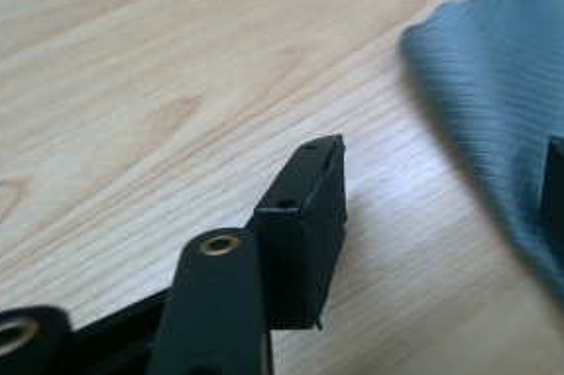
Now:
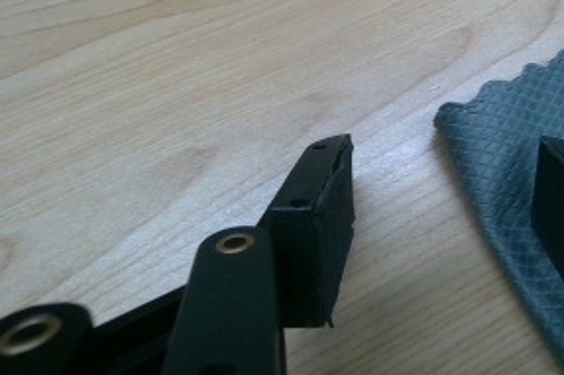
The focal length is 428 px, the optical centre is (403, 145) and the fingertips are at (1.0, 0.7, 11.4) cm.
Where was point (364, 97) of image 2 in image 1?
[334, 47]
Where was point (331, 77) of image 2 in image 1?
[304, 32]
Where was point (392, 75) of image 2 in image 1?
[358, 27]
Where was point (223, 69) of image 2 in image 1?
[208, 33]
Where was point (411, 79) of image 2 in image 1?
[376, 29]
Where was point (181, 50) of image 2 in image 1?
[171, 19]
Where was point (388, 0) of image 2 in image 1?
out of view
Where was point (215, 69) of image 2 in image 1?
[201, 33]
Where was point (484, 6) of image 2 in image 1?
out of view
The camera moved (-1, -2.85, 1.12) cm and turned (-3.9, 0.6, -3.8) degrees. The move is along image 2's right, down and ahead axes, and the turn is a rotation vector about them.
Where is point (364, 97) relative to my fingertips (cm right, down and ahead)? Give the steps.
In image 1: (334, 47)
Lens distortion: small
Corrected for the turn = (334, 47) rotated by (3.9, -0.6, 3.8) degrees = (336, 11)
Disparity in y = 11 - 97 = -86 px
Pixels from centre = 11 - 145 = -134 px
Depth = (focal length * move down - pixels from centre * move ahead) / disparity = (428 * (-2.85) - (-134) * 1.12) / (-86) = (-1219.8 - (-150.08)) / (-86) = -1069.72 / (-86) = 12.4 cm
Right of the camera = (x - centre x) * depth / focal length = (364 - 403) * 12.4 / 428 = -1.1 cm
Down from the camera = (y - centre y) * depth / focal length = (97 - 145) * 12.4 / 428 = -1.4 cm
Offset = (right, down, depth) - fingertips = (-1.1, -1.4, 12.4) - (1.0, 0.7, 11.4) = (-2.1, -2.1, 1.0) cm
Between the fingers? no
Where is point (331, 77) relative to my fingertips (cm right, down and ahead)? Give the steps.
In image 1: (304, 32)
Lens distortion: small
Corrected for the turn = (304, 32) rotated by (3.9, -0.6, 3.8) degrees = (306, -7)
Disparity in y = -7 - 77 = -84 px
Pixels from centre = -7 - 145 = -152 px
Depth = (focal length * move down - pixels from centre * move ahead) / disparity = (428 * (-2.85) - (-152) * 1.12) / (-84) = (-1219.8 - (-170.24)) / (-84) = -1049.56 / (-84) = 12.5 cm
Right of the camera = (x - centre x) * depth / focal length = (331 - 403) * 12.5 / 428 = -2.1 cm
Down from the camera = (y - centre y) * depth / focal length = (77 - 145) * 12.5 / 428 = -2.0 cm
Offset = (right, down, depth) - fingertips = (-2.1, -2.0, 12.5) - (1.0, 0.7, 11.4) = (-3.1, -2.7, 1.1) cm
Between the fingers? no
